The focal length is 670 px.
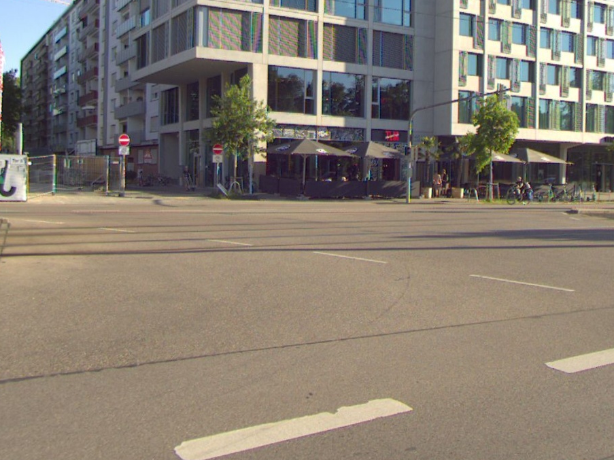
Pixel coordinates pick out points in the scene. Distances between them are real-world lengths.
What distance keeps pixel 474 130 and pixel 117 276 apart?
125ft

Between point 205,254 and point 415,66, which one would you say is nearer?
point 205,254

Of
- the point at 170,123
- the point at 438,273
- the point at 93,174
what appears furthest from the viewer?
the point at 170,123

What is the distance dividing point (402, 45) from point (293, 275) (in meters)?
43.6

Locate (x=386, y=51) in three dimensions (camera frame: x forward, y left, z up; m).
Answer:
(48.59, -5.85, 12.65)

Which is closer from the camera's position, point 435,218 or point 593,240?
point 593,240

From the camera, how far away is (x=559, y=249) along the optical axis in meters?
11.8

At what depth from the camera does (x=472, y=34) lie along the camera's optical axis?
49.9 m

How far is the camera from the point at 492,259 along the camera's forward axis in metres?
10.2

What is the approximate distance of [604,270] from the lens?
9.52 m

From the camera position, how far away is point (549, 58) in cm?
5438

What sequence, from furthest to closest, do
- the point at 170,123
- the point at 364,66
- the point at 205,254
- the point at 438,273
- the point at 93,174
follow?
the point at 170,123
the point at 364,66
the point at 93,174
the point at 205,254
the point at 438,273

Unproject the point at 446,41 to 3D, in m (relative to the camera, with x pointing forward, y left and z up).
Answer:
(48.87, -10.32, 13.49)

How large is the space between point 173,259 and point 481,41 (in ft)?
151

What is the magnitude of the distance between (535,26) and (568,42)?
4.67m

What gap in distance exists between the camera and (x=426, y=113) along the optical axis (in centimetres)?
5079

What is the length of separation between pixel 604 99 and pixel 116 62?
50.7 meters

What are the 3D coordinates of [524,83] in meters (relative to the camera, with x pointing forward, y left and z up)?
(53.21, -17.45, 11.35)

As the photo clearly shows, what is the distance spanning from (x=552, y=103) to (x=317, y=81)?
21900 millimetres

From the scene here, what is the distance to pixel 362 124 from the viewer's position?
4794 centimetres

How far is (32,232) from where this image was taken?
12.5 meters

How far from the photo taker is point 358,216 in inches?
710

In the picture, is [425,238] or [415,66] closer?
[425,238]
